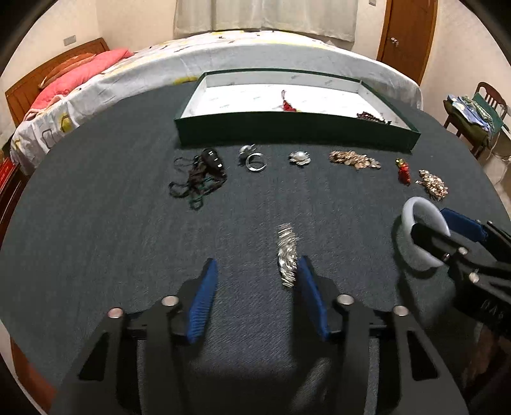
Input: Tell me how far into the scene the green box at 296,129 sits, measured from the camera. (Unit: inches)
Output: It's 7.8in away.
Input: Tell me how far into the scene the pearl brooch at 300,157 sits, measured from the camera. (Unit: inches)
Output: It's 7.2in away.
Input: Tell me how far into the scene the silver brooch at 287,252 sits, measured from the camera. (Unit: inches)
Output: It's 5.2in away.
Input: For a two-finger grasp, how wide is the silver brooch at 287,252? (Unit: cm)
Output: About 1.4cm across.
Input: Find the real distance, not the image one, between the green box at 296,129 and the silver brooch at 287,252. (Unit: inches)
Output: 5.4in or so.
